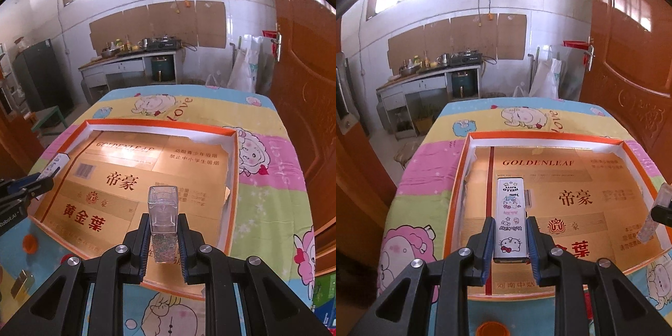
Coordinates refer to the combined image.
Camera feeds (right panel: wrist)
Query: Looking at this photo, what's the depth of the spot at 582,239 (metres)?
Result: Around 0.154 metres.
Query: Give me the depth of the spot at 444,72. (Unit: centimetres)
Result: Around 123.9 centimetres.
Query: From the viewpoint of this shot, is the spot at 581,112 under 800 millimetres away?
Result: Yes.
